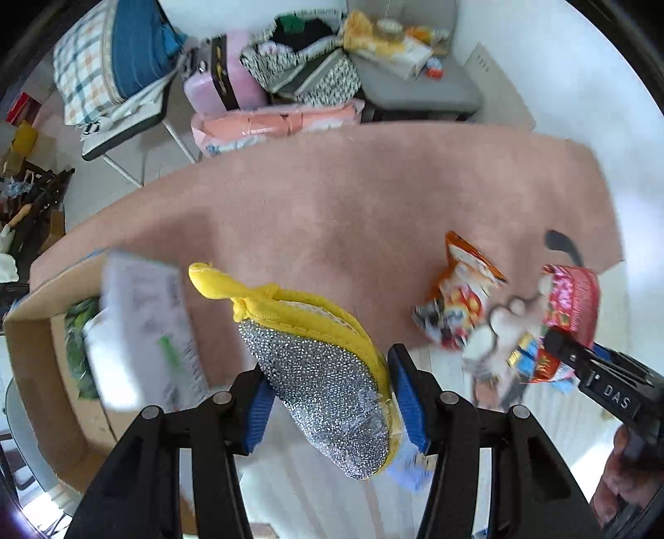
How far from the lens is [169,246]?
22.6 centimetres

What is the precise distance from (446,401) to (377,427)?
0.036 meters

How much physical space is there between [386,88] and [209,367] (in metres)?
0.749

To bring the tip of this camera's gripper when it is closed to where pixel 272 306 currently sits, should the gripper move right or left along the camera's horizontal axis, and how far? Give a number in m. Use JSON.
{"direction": "left", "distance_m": 0.022}

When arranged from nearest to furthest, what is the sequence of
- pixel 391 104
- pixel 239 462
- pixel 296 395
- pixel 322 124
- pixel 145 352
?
pixel 296 395
pixel 145 352
pixel 239 462
pixel 391 104
pixel 322 124

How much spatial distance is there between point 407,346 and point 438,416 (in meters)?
0.173

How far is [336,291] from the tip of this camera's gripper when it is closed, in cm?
10.6

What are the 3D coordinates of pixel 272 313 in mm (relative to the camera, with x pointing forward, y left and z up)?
(93, 23, -12)

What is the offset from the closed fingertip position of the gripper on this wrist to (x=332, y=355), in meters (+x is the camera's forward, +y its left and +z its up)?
(-0.038, 0.000, 0.007)

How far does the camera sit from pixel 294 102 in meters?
0.618

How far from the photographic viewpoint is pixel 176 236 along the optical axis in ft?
0.743

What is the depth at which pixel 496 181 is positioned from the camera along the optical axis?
0.803ft

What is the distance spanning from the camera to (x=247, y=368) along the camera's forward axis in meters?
0.227

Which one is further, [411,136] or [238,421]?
[411,136]

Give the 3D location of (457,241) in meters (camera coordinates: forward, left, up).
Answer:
(0.209, -0.112, 0.036)

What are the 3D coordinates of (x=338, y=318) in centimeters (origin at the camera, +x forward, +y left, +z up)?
(10.6, -0.2, -1.5)

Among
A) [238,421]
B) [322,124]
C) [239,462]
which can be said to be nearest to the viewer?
[238,421]

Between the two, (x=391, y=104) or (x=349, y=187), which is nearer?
(x=349, y=187)

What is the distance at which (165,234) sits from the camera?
0.740 ft

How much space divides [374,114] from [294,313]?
2.384 ft

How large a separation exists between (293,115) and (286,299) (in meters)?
0.711

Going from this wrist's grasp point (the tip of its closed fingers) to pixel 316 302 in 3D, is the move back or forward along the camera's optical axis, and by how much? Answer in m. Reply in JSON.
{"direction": "back", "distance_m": 0.024}

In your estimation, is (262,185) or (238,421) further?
(262,185)

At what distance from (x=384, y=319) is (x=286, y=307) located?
15.7 centimetres

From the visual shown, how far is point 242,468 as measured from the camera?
222 millimetres

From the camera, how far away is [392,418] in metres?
0.100

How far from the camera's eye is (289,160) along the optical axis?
234 millimetres
